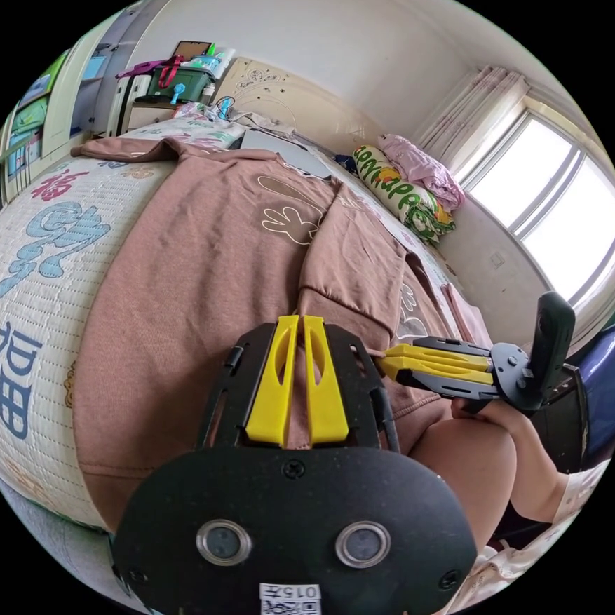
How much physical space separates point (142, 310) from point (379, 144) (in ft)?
9.73

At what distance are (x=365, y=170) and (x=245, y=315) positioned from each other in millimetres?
2528

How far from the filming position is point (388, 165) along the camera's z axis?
69.73 inches

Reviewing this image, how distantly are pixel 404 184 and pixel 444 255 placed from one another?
968mm

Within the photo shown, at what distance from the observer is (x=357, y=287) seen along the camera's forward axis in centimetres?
38.8

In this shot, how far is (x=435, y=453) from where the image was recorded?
20.4 cm

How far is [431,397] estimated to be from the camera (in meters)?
0.30

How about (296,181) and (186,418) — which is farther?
(296,181)

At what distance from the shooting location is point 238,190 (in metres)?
0.40

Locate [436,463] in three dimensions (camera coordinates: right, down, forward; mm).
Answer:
(184, 214, 188)

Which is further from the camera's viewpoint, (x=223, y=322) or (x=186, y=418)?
(x=223, y=322)

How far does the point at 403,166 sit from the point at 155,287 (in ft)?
7.54

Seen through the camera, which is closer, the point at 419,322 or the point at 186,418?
the point at 186,418

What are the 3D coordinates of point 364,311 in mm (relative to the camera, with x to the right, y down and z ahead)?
(103, 6, 349)

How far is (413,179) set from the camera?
59.95 inches

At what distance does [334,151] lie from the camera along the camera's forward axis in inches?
91.84

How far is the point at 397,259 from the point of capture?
2.023ft

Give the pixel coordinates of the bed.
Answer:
(44, 266)
